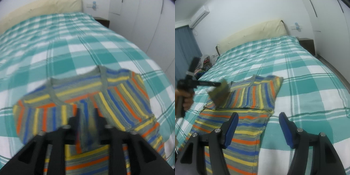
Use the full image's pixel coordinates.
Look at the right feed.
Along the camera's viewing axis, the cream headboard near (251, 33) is 55 inches out.
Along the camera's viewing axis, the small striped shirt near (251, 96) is 12 inches out.
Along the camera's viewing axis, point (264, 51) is 40 inches out.
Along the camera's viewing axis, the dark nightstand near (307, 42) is 46 inches out.
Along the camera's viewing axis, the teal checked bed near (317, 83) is 10 inches out.
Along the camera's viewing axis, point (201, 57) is 72 inches out.
